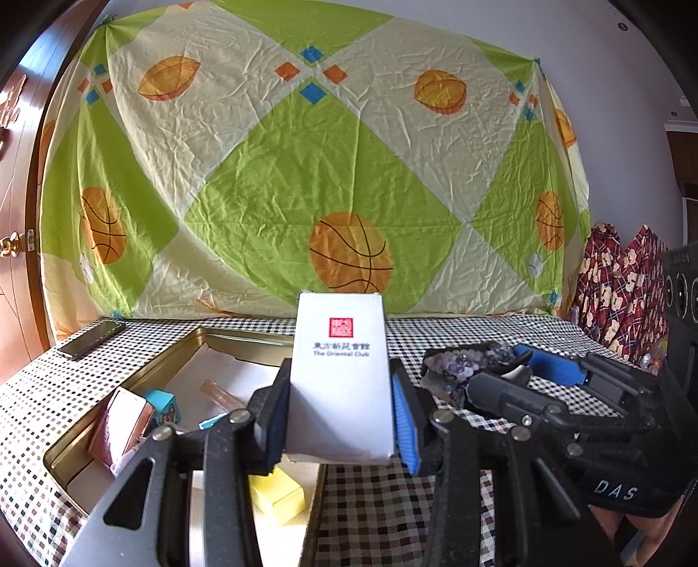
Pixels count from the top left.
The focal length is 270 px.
Output the position of the pinkish tube relative to the camera: x, y, z in centimetres, axes x right, y forward, z up.
Answer:
[-11.4, 22.3, -9.0]
